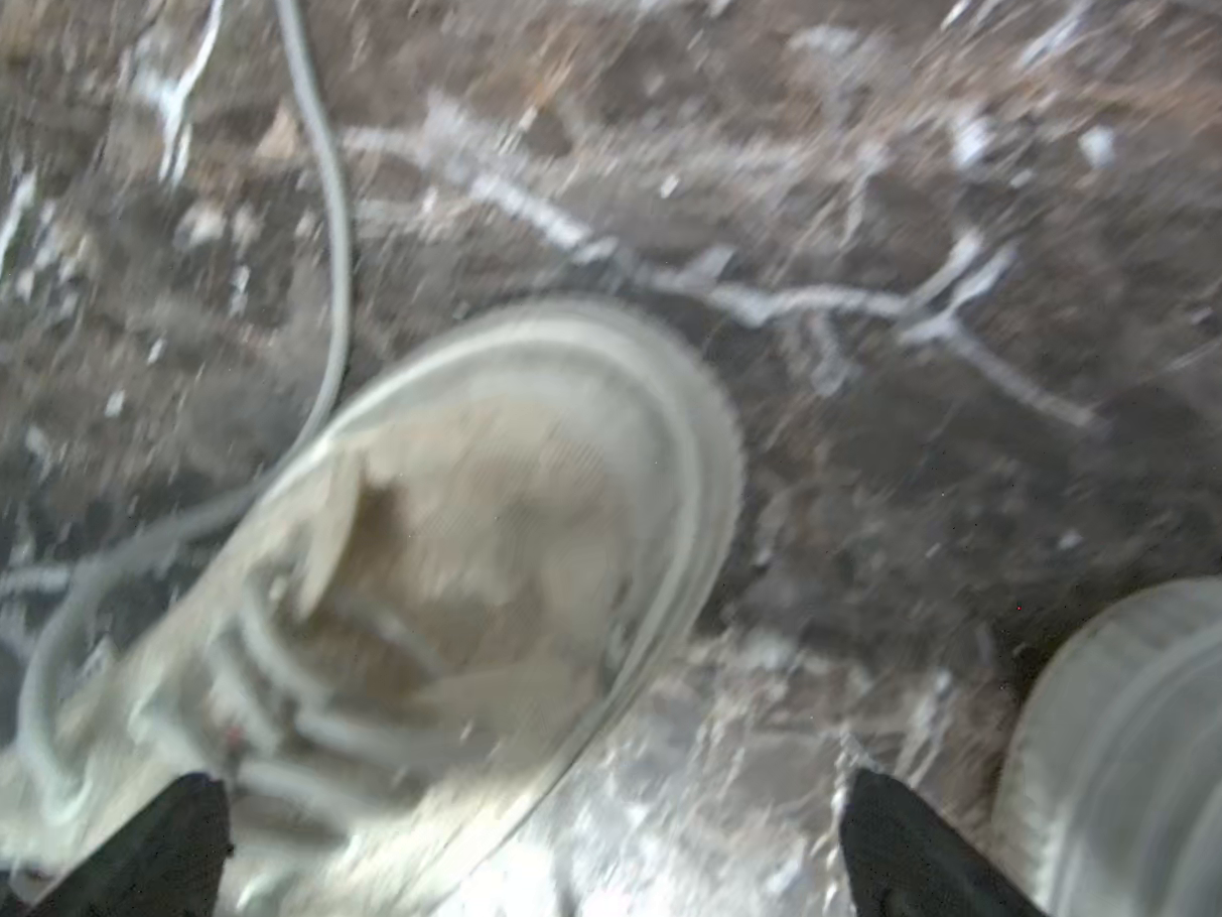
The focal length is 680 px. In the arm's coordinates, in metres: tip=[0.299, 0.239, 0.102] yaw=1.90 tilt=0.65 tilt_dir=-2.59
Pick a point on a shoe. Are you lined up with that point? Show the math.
Shoe: at (455, 586)
Spot straight below the gripper: (568, 727)
Error right in the picture ≈ -0.023 m
Error up in the picture ≈ 0.026 m
Picture right, in the arm's axes = (cos(yaw), sin(yaw)) = (cos(1.90), sin(1.90)) = (-0.323, 0.946)
Picture up, in the arm's axes = (-sin(yaw), cos(yaw)) = (-0.946, -0.323)
Move = error right * picture right + error up * picture up = -0.023 * (-0.323, 0.946) + 0.026 * (-0.946, -0.323) = (-0.017, -0.030) m
New position = tip + move = (0.299, 0.239) + (-0.017, -0.030) = (0.282, 0.209) m
Length of the move = sqrt((-0.017)^2 + (-0.030)^2) = 0.034 m
Lined up (within 0.02 m)? 0.034 >= 0.02, so no
